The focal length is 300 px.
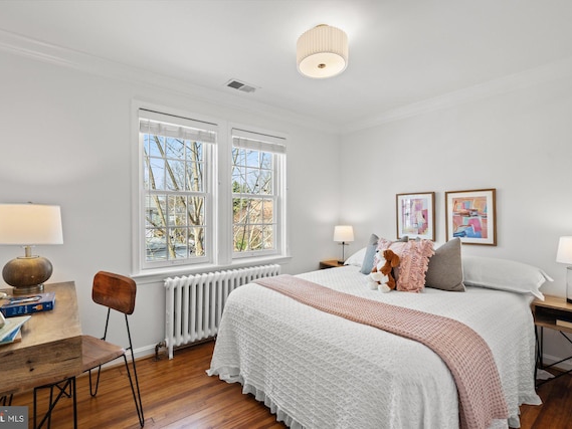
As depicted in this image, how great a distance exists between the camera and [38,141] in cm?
224

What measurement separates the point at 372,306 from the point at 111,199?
2285 mm

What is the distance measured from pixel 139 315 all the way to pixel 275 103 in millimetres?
2635

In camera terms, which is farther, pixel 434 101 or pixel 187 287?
pixel 434 101

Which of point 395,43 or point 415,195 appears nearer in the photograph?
point 395,43

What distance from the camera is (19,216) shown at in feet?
5.88

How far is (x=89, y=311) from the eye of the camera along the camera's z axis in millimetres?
2436

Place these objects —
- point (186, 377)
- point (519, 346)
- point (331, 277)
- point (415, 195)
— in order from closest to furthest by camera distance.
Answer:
point (519, 346) < point (186, 377) < point (331, 277) < point (415, 195)

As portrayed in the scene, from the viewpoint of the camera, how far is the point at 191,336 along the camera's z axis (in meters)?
2.84

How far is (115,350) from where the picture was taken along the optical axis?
5.71 ft

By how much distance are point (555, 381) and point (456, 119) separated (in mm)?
2484

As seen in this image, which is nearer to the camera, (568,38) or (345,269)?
(568,38)

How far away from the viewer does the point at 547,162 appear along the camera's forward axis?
265cm

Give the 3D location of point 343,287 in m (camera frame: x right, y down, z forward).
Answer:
(0.48, 0.61, 2.49)

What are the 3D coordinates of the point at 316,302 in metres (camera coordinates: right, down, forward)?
(0.20, 0.60, 2.03)

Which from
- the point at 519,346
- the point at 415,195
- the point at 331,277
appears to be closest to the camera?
the point at 519,346

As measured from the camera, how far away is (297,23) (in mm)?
1975

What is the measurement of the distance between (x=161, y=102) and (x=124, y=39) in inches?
26.6

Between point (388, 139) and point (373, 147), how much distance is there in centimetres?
22

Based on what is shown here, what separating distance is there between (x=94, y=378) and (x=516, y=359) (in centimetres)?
305

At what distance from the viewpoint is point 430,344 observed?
142 centimetres

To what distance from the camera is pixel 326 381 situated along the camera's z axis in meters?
1.54

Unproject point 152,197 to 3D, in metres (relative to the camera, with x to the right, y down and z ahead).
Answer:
(-1.30, -0.17, 2.86)
